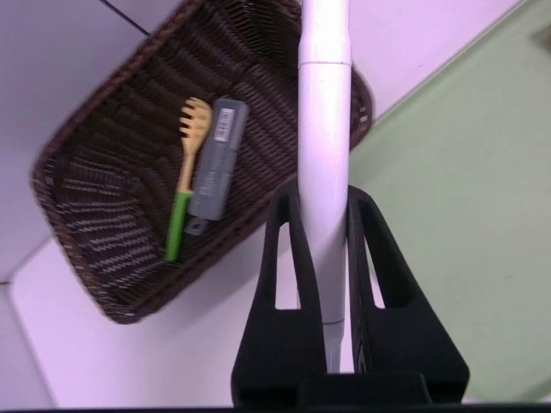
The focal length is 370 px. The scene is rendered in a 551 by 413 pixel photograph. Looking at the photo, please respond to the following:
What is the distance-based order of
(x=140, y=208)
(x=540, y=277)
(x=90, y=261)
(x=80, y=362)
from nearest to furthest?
1. (x=540, y=277)
2. (x=90, y=261)
3. (x=140, y=208)
4. (x=80, y=362)

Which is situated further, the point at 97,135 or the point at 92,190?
the point at 92,190

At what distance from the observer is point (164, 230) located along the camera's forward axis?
1.388 feet

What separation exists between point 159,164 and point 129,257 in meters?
0.11

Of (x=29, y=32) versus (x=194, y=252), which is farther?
(x=194, y=252)

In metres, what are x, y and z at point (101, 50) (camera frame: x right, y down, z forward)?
(-0.153, -0.138, 0.334)

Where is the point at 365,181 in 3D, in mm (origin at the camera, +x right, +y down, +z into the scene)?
(88, -24, 357)

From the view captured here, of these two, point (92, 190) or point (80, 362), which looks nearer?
point (92, 190)

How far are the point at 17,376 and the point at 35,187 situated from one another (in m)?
0.27

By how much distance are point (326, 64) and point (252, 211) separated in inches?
7.40

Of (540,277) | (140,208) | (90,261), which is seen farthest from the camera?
(140,208)

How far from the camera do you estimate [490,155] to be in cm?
31.6

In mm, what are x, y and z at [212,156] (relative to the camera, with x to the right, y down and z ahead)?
(-64, -52, 388)

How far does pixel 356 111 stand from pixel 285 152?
126 mm

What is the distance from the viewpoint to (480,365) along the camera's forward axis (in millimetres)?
303

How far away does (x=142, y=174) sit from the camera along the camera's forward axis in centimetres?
44.4

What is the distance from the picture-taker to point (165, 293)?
317 mm

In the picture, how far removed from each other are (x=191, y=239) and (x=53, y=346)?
0.26 meters

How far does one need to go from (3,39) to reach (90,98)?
0.08 m

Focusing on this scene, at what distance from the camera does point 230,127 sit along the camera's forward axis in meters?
0.39

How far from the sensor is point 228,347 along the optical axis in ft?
1.30

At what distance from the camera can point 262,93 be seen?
39.8cm

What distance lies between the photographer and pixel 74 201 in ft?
1.27
